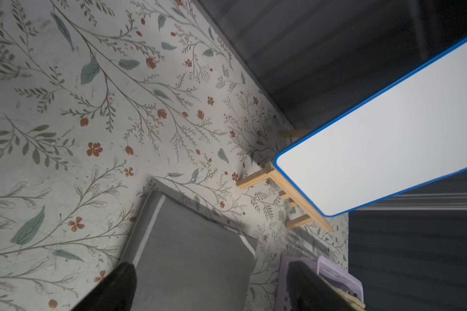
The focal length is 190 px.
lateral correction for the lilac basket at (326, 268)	Right
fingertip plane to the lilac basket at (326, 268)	7.4 in
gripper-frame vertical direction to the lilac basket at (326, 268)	Down
